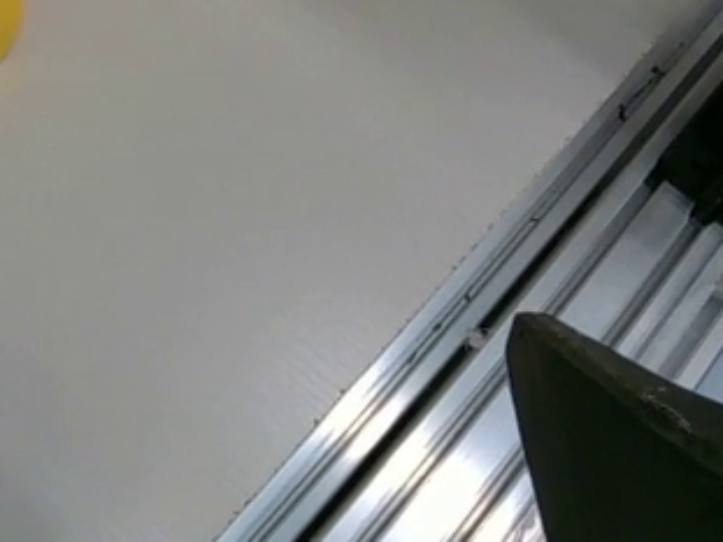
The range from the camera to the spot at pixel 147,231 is 41.1cm.
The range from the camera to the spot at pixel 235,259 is 41.9cm.
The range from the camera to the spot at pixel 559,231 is 47.4cm.
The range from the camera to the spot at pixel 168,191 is 42.2cm.
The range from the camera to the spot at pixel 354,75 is 47.3cm.
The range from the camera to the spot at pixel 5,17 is 41.3cm.
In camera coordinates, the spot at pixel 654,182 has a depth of 50.1cm.
